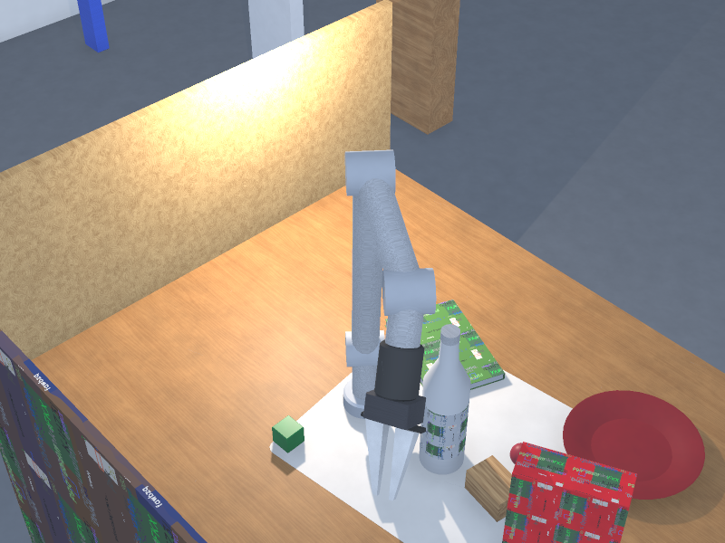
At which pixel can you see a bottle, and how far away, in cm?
(445, 407), 170.7 cm

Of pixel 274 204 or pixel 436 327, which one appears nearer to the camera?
pixel 436 327

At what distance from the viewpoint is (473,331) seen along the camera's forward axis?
6.722 ft

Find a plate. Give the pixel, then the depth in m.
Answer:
(637,440), 1.868 m

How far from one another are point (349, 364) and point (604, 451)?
1.507ft

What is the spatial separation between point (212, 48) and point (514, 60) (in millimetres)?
1223

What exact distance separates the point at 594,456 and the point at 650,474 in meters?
0.094

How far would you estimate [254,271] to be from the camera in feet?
7.234

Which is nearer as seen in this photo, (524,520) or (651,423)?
(524,520)

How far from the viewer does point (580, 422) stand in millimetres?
1886

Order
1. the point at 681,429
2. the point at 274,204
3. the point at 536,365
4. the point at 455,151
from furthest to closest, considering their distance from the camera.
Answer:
the point at 455,151, the point at 274,204, the point at 536,365, the point at 681,429

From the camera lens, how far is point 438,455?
1.787 m

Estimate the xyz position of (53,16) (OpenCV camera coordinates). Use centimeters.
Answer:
(-129.9, -107.4, 457.6)

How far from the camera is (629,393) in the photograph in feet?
6.319

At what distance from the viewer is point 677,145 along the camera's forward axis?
3.911 metres

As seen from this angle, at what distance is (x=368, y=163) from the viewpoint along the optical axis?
4.739ft

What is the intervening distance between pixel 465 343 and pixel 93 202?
72.4 centimetres

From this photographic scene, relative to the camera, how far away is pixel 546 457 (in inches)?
61.36

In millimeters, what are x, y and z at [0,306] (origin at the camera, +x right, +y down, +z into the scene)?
(-634, 61, 1903)
